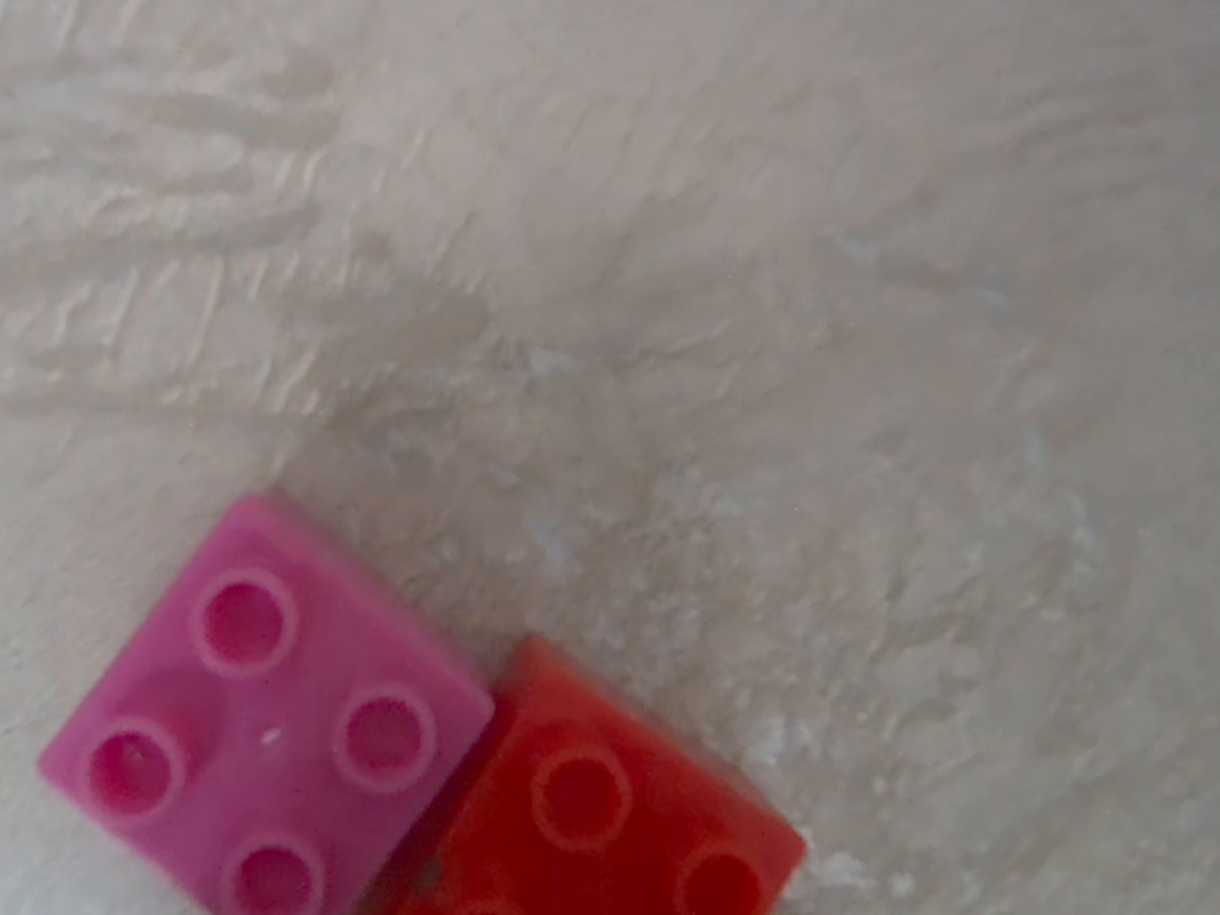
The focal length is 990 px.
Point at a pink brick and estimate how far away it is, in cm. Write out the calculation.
Pixel: (283, 719)
Opposite edges: (163, 868), (387, 588)
Span in the image = sqrt((387 - 163)^2 + (868 - 588)^2) = 359 px
True span ≈ 3.3 cm
Depth = focal length * true span / span in the image = 990 * 3.3 / 359 = 9.1 cm
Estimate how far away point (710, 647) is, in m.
0.118
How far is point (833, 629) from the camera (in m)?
0.119
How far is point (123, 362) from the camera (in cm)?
11.2
